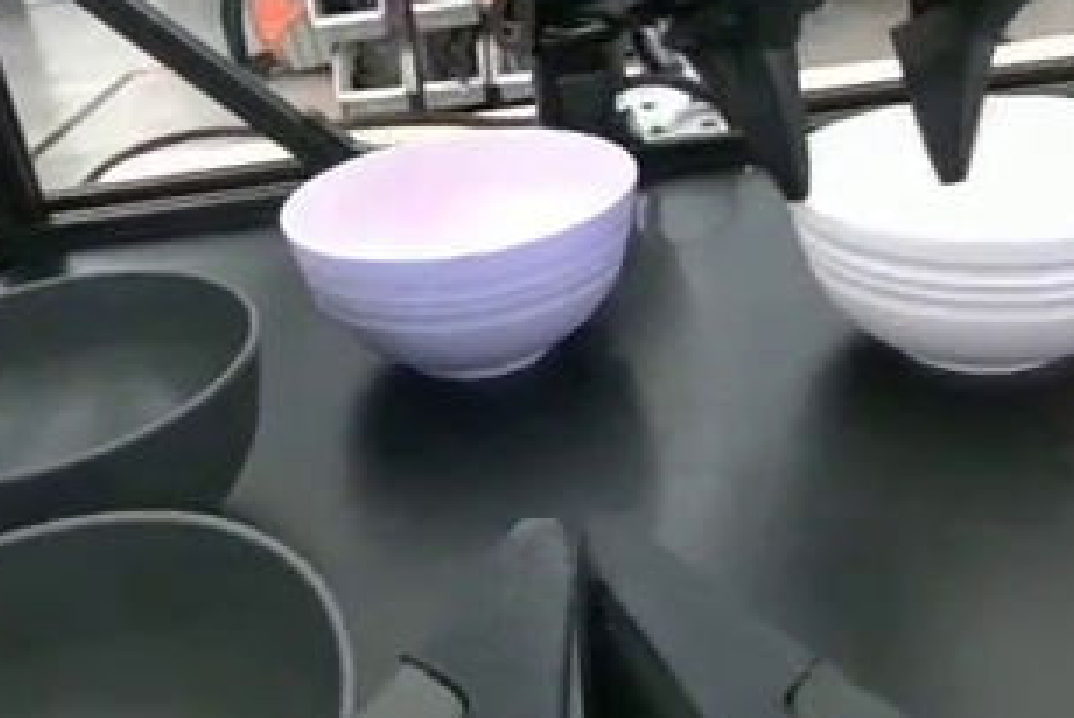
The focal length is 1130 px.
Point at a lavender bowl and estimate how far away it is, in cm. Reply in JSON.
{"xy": [446, 225], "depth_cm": 53.8}
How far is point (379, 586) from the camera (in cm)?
37.1
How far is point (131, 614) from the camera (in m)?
0.262
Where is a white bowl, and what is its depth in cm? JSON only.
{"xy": [998, 271], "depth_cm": 37.2}
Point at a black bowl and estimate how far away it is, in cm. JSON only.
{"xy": [57, 404], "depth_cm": 43.9}
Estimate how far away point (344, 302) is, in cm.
44.4
